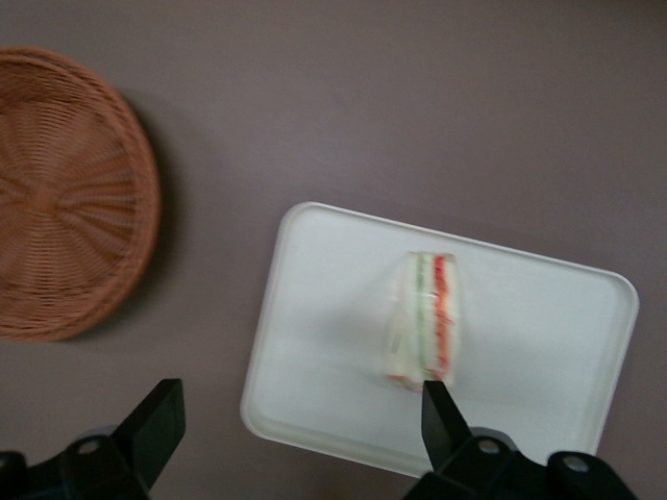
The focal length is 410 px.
Q1. How far is the sandwich at <422, 318> from where the picture was taken (m)?
A1. 0.374 metres

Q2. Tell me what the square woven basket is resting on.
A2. The basket is round; it's on a greyish-brown surface.

Q3. how far away is the basket at <63, 193> from the camera in this shot
Measure in m.
A3. 0.436 metres

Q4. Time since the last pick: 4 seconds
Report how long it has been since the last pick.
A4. 4 seconds

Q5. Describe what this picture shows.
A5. A wrapped sandwich lies on a white rectangular tray beside a round woven basket on a plain greyish-brown surface, with two black gripper fingers at the bottom edge.

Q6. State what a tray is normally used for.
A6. Carrying or serving food and other items.

Q7. What is the Euclidean distance between the basket at <63, 193> and the tray at <542, 344> (m)?
A7. 0.542 metres

Q8. Need depth of the tray at <542, 344> from the camera. Measure in m.
A8. 0.430 metres

